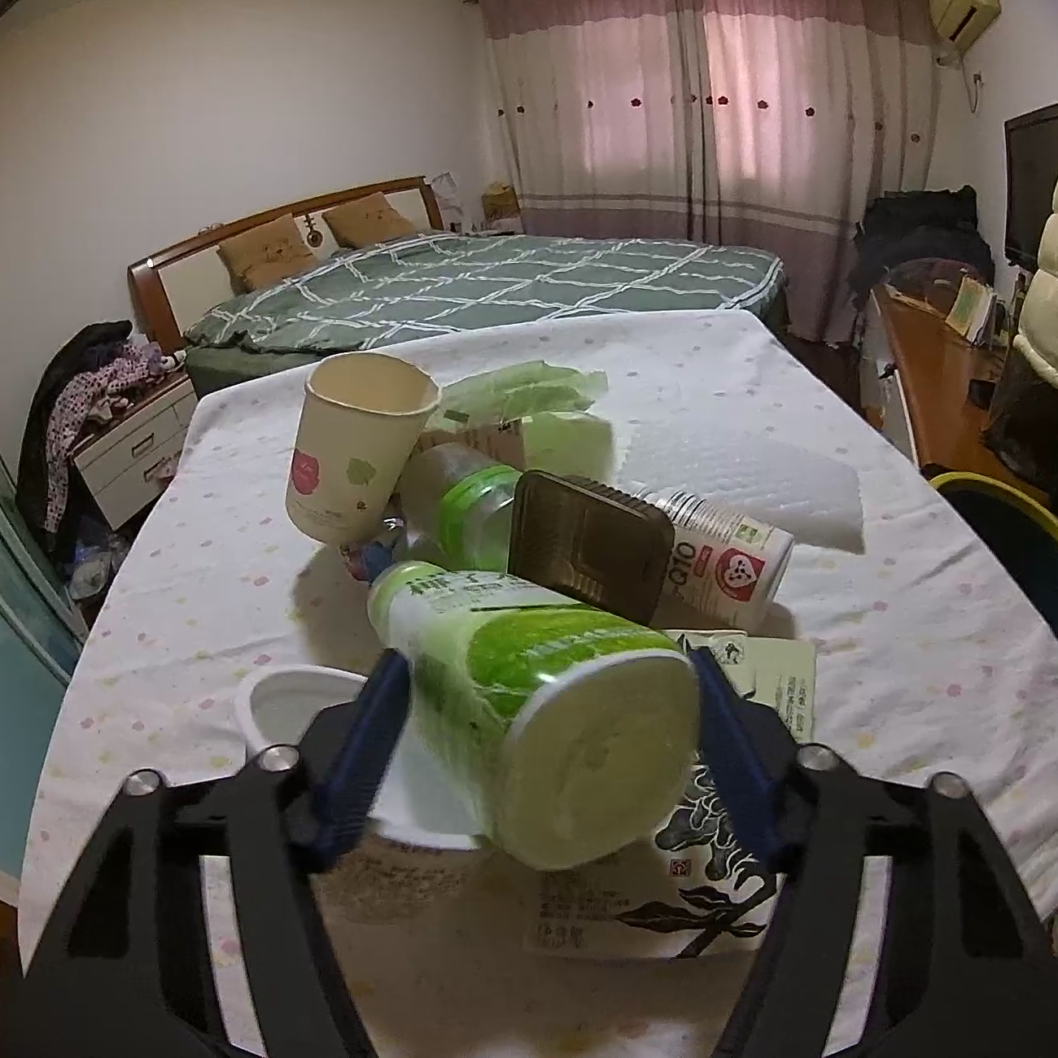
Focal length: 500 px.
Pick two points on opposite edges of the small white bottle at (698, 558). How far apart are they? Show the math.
True span ≈ 4.4 cm
Edges: (682, 601), (719, 508)
Apparent span = √((719 − 682)² + (601 − 508)²) = 100 px
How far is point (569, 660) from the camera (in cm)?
9.3
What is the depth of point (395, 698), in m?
0.101
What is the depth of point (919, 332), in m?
1.124
